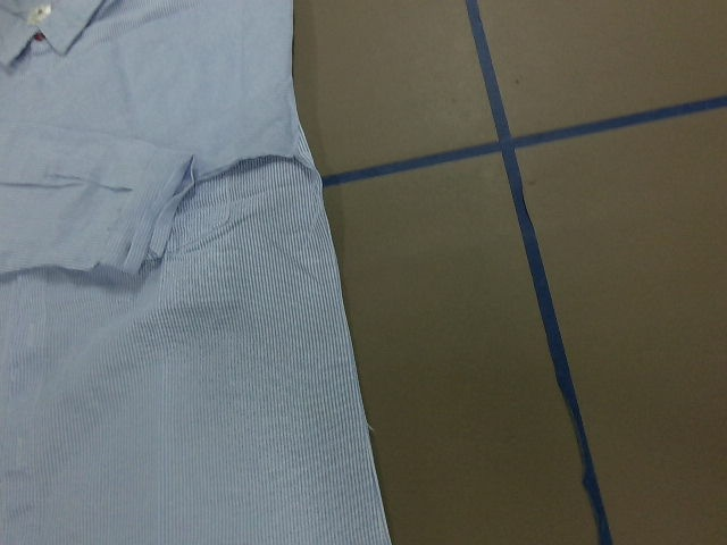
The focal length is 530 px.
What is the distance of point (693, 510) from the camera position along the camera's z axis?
0.33 m

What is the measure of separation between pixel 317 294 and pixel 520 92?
9.28 inches

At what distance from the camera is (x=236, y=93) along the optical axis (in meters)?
0.48

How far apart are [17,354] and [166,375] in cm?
13.5

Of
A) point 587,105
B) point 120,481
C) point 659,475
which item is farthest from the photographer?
point 587,105

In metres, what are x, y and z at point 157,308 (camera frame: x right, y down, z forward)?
(-0.164, 0.030, 0.414)

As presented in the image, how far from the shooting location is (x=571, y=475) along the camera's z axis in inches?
13.51

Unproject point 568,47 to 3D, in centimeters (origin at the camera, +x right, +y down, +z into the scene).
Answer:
(17.0, -18.8, 43.9)

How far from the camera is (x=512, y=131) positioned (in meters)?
0.42

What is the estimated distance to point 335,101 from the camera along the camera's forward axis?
461 mm

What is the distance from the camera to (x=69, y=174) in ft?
1.58

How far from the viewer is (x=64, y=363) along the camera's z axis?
1.386 feet

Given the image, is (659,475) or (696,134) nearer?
(659,475)

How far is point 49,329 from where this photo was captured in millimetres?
435

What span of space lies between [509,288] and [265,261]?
192mm

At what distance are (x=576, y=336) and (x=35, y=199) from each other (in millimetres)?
476

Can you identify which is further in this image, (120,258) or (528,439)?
(120,258)

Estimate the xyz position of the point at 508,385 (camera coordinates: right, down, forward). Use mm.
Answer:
(100, 80, 367)

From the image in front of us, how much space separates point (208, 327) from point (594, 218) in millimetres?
307

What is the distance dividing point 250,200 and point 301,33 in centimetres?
17.5

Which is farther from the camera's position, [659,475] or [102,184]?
[102,184]

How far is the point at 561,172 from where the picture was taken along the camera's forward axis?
1.335 feet

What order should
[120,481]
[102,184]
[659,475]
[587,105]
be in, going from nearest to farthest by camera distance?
[659,475]
[120,481]
[587,105]
[102,184]
